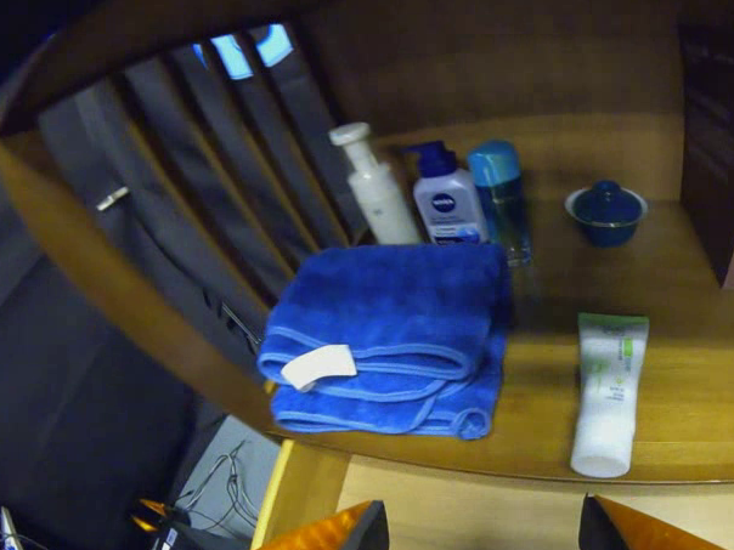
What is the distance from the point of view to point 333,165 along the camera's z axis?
1.470 ft

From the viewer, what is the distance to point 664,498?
21.6cm

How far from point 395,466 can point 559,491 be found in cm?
17.1

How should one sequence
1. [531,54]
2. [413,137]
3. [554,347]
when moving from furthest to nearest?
[413,137] → [531,54] → [554,347]

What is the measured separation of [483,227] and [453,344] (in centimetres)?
18.4

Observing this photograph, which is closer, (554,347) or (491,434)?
(491,434)

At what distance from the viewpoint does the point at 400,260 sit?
334mm

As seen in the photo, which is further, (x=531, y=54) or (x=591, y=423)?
(x=531, y=54)

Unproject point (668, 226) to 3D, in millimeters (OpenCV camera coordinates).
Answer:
(303, -76, 328)

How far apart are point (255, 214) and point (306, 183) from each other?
86mm

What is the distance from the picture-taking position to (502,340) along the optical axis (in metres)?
0.291

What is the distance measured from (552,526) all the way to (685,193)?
409mm

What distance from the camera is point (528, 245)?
14.35 inches

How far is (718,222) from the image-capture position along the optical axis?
234 mm

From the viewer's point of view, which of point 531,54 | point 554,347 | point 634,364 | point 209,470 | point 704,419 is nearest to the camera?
point 704,419

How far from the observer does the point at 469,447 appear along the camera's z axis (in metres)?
0.240

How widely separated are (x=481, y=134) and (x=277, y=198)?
22.8cm

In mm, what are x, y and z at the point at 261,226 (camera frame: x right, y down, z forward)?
(-99, -54, 361)

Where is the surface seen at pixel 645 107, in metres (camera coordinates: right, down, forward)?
(0.248, -0.212, 0.293)

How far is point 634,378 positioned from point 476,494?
202mm

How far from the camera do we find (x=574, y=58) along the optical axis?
0.296 meters

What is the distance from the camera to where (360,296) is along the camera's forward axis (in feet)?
1.041
